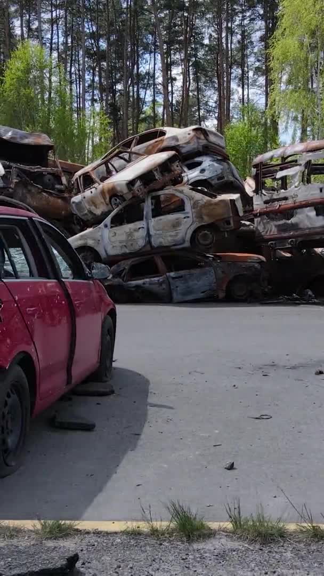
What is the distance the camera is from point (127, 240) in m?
13.7

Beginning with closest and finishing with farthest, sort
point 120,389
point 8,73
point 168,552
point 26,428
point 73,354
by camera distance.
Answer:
point 168,552 < point 26,428 < point 73,354 < point 120,389 < point 8,73

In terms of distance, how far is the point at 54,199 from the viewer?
52.9 ft

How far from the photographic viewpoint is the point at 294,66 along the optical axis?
73.0 feet

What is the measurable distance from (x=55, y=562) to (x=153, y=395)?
312cm

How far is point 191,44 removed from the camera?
146ft

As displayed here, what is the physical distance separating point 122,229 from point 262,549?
37.4 feet

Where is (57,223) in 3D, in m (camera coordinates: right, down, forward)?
(-2.99, -1.86, 16.48)

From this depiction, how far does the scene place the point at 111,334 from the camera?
244 inches

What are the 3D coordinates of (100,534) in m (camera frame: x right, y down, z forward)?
(-0.31, 1.24, 2.89)

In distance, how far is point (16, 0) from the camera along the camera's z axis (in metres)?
43.4

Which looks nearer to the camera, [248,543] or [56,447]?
[248,543]

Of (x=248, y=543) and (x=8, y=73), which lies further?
(x=8, y=73)

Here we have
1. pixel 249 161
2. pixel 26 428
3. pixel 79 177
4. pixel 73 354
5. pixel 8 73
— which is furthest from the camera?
pixel 249 161

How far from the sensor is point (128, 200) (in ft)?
44.9

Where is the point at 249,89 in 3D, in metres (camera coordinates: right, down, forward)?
(7.48, -17.03, 49.28)

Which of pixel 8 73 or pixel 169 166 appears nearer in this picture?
pixel 169 166

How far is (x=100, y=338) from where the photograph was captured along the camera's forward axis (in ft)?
18.6

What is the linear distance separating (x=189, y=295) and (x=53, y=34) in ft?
133

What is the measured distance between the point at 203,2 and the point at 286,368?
137 feet

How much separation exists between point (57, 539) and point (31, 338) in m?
1.38

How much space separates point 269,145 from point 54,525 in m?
39.3

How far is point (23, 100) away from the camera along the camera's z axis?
108 feet
